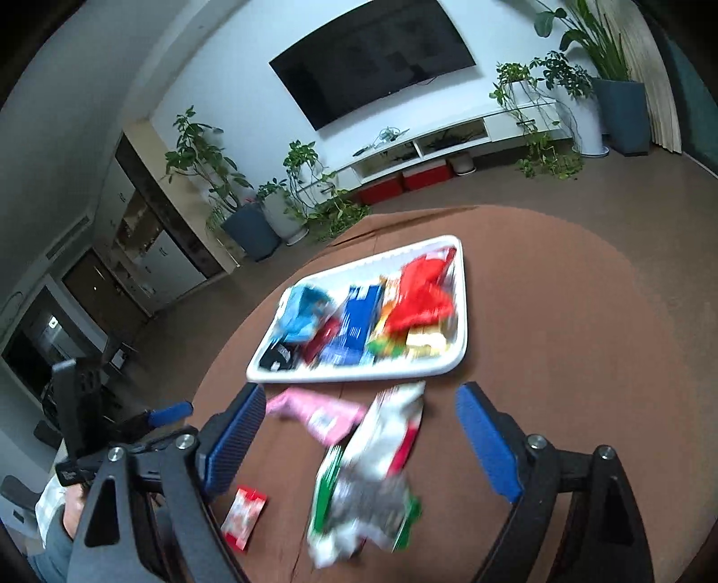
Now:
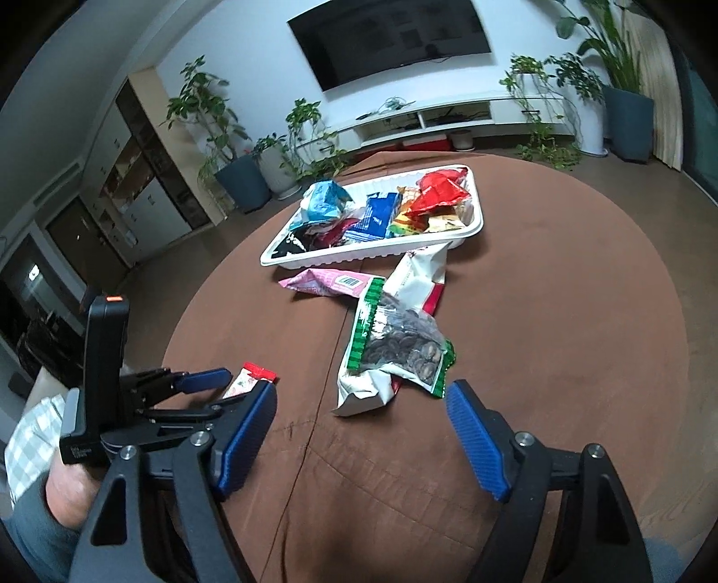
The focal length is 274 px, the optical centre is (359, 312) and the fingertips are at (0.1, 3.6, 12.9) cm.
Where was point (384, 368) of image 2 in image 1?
[347, 531]
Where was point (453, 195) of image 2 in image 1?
[432, 304]
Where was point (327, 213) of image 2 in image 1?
[302, 329]
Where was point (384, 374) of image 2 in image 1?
[348, 536]
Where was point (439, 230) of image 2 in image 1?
[416, 355]
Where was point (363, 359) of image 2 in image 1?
[327, 526]
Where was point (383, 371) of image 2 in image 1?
[346, 533]
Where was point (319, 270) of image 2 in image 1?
[299, 396]
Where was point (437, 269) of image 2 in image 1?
[410, 415]
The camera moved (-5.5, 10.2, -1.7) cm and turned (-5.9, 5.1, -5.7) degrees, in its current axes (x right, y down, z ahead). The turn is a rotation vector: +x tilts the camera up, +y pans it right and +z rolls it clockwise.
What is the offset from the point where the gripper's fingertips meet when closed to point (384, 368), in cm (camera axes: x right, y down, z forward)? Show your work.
Match in image 1: (347, 531)
Lens distortion: too large to triangulate
Estimated depth ≈ 18.4 cm
Right of the camera ≈ 1.6 cm
Down from the camera ≈ 3.9 cm
Offset = (right, down, depth) − fingertips = (1.6, 3.9, 18.4) − (0.1, 3.6, 12.9) = (1.5, 0.3, 5.5) cm
Is that point where the fingertips would close? no
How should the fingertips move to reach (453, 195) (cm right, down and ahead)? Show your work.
Match in image 1: (432, 304)
Lens distortion: too large to triangulate
Estimated depth ≈ 26.8 cm
Right of the camera ≈ 10.2 cm
Down from the camera ≈ -12.8 cm
Offset = (right, down, depth) − fingertips = (10.2, -12.8, 26.8) − (0.1, 3.6, 12.9) = (10.1, -16.4, 13.9) cm
Is that point where the fingertips would close? no
